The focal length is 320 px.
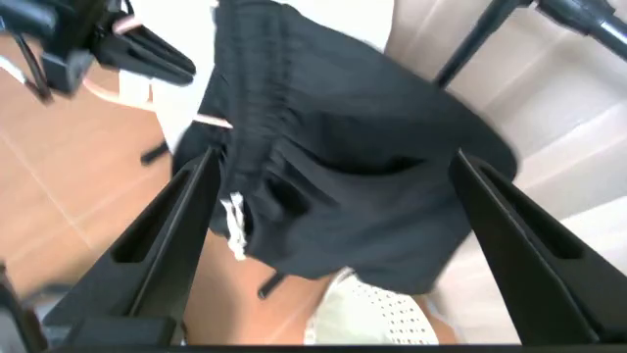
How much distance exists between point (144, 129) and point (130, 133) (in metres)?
0.059

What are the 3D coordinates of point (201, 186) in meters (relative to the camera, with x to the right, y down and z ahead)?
(-0.044, 0.004, 0.127)

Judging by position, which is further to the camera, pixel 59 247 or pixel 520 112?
pixel 59 247

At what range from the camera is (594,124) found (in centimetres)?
50.2

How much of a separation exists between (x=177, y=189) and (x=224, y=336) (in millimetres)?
1185

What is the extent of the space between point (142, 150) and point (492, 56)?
4.419 ft

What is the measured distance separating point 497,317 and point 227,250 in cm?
100.2

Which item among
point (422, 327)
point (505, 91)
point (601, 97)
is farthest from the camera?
point (422, 327)

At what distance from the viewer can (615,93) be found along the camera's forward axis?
0.457m

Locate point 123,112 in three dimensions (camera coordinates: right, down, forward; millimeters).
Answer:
(-858, -298, 1433)

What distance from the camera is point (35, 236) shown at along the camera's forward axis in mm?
1131

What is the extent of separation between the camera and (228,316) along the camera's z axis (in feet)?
3.820

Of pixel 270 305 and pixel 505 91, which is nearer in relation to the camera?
pixel 505 91

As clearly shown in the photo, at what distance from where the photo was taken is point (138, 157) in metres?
1.358

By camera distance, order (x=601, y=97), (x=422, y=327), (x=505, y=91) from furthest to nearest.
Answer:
(x=422, y=327) > (x=505, y=91) > (x=601, y=97)

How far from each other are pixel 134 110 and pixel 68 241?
0.628 meters

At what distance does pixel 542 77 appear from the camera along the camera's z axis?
0.515 meters

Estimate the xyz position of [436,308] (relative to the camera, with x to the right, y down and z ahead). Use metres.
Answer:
(0.539, 0.563, 1.343)

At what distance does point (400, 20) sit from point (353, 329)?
1127mm

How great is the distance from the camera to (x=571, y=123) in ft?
1.719

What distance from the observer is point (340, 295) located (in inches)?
50.61

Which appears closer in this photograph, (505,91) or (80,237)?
(505,91)

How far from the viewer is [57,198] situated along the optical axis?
1205 mm
